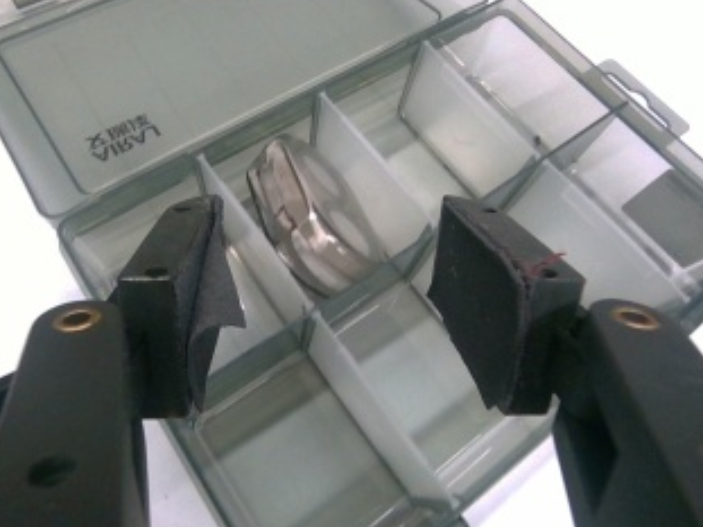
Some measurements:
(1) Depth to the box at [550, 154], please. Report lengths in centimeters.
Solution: About 17.6 centimeters.
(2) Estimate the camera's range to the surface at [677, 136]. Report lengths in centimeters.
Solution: Somewhere near 18.5 centimeters.
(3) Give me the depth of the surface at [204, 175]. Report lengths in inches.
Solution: Close to 6.1 inches.
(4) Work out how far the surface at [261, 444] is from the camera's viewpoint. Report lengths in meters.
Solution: Estimated at 0.160 meters.
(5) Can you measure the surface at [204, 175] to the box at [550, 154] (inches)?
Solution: That's roughly 4.6 inches.
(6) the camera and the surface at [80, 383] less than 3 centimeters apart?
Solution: no
